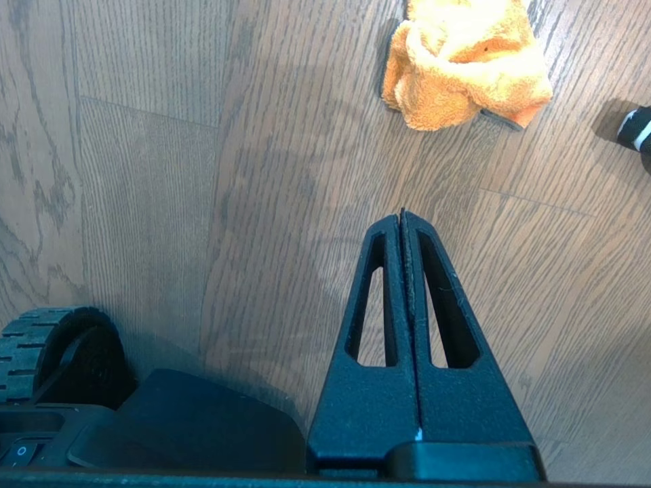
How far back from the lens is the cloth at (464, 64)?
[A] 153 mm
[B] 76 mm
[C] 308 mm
C
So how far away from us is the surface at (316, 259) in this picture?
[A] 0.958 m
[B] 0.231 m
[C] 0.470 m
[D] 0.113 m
C
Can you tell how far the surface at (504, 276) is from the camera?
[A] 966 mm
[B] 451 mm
B
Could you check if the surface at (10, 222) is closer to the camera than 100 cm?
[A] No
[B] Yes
B
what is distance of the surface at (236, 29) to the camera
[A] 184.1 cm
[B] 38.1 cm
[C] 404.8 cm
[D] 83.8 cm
B
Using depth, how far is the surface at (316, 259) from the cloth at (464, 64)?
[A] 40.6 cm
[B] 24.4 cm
B
